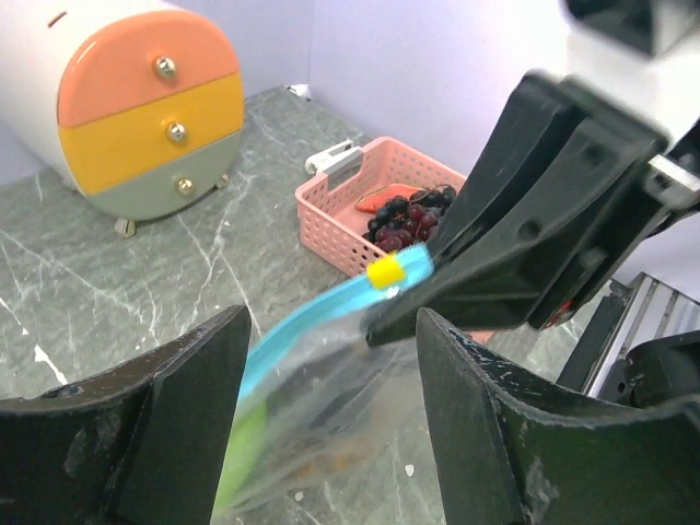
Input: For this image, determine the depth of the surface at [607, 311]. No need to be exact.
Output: 0.59 m or so.
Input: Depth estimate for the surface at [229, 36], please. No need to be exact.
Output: The camera is 0.71 m from the surface at [229, 36].
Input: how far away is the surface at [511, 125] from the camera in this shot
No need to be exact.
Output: Looks like 0.17 m.
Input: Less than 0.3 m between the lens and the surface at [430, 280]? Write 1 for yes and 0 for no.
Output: 1
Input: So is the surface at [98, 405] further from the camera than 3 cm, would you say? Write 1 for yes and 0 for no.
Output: 1
